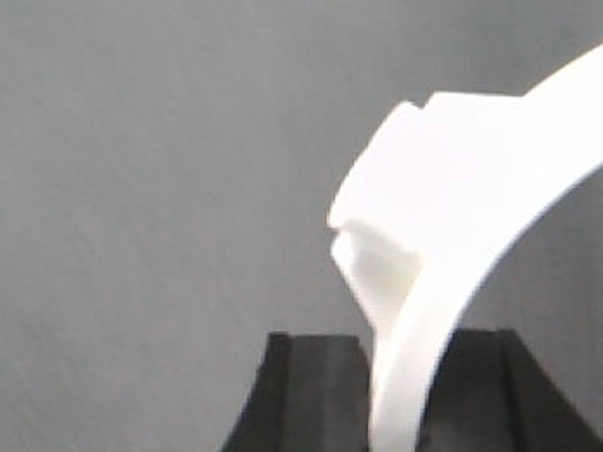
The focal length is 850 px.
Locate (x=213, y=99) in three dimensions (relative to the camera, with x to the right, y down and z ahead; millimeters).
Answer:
(-38, -56, 375)

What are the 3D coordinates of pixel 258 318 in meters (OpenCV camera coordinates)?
(-0.017, 0.037, 0.351)

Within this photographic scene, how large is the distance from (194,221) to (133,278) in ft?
0.11

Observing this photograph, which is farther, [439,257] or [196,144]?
[196,144]

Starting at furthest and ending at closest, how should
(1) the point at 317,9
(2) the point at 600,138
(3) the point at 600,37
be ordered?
(1) the point at 317,9
(3) the point at 600,37
(2) the point at 600,138

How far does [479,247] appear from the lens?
0.304ft

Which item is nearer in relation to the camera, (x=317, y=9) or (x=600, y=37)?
(x=600, y=37)

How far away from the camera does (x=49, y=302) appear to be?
37.6 centimetres

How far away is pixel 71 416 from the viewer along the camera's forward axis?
1.196 feet

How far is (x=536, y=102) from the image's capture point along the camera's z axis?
3.87 inches

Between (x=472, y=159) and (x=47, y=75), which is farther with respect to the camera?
(x=47, y=75)

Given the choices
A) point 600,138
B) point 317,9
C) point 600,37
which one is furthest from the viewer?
point 317,9

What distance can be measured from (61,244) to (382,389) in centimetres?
30.5

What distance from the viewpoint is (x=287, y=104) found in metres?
0.36

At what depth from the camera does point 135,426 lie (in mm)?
357

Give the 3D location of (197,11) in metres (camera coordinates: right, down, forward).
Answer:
(-0.046, -0.097, 0.386)

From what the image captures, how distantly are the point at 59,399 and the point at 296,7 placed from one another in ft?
0.63

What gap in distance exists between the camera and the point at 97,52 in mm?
395

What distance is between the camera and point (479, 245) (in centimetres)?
9.3

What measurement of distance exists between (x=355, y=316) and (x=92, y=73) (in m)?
0.17

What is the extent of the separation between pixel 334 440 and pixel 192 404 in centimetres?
26.9

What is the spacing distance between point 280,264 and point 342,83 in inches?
3.19

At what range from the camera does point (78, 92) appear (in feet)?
1.29
